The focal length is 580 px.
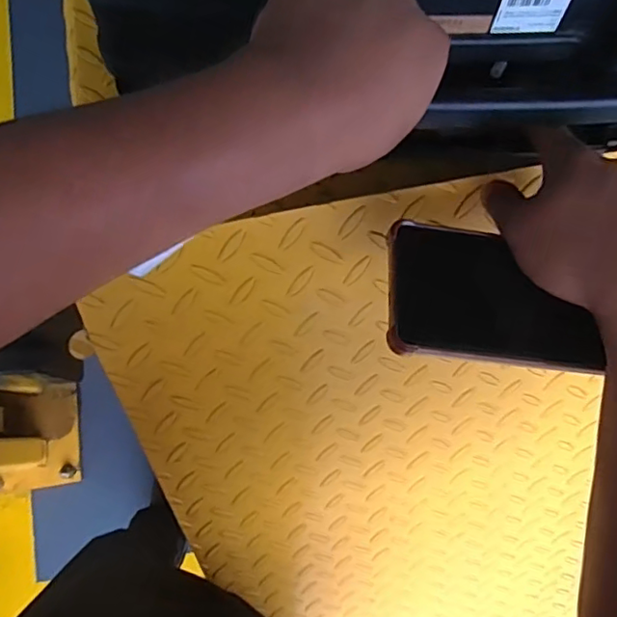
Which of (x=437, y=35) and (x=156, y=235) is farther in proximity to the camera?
(x=437, y=35)

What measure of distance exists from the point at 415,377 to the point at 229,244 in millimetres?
201

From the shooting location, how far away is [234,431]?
1.635 feet

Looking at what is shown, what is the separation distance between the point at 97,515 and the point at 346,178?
120.8cm

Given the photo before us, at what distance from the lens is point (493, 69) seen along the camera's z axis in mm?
372

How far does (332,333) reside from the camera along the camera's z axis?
443 mm

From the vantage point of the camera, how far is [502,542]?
0.67m

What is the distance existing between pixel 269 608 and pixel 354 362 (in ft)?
1.25

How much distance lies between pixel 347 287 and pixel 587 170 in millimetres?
177

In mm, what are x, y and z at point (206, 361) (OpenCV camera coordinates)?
(-77, 39, 440)

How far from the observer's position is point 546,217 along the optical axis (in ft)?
1.03

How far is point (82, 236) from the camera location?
19.9cm

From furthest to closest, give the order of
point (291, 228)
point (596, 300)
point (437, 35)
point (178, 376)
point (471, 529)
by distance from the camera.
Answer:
point (471, 529), point (178, 376), point (291, 228), point (596, 300), point (437, 35)

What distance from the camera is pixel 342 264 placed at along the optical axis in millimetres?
411

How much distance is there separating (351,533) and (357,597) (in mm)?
135

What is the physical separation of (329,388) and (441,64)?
28.6 centimetres

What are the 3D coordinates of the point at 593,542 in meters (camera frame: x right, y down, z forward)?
(0.159, 0.129, 0.330)

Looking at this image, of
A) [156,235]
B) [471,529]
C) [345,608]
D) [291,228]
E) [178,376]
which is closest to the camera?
[156,235]

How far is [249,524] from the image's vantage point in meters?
0.58

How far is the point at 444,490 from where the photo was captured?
59.4 cm

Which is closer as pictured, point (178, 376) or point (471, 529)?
point (178, 376)

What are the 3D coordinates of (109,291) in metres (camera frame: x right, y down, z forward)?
(-0.136, -0.012, 0.393)

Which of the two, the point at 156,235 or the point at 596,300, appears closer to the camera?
the point at 156,235
